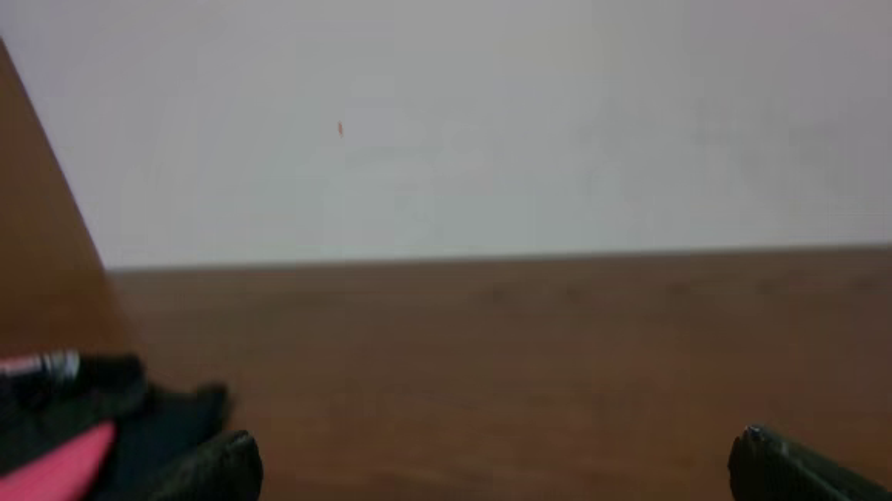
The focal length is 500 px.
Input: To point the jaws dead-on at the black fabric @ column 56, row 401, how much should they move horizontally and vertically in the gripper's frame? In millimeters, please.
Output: left by 333mm and down by 177mm
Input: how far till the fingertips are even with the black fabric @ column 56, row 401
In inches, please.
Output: 8.8in
